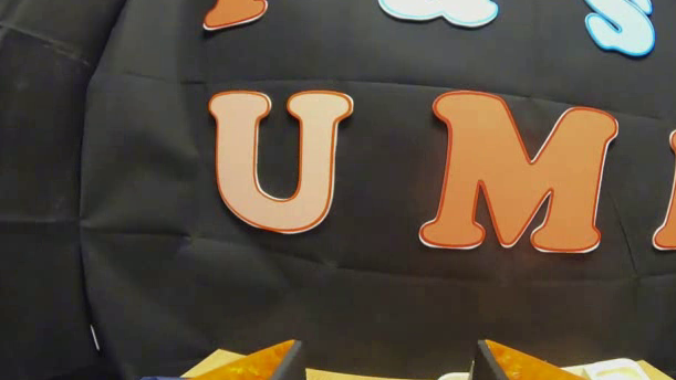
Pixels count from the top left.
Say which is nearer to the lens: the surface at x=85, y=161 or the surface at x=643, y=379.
the surface at x=643, y=379
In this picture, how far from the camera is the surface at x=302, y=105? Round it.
67 centimeters
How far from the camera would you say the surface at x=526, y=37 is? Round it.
55 centimeters
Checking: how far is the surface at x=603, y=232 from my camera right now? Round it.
55 centimeters
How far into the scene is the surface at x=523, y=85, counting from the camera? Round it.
57 centimeters
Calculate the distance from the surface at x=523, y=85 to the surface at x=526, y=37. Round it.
12 centimeters
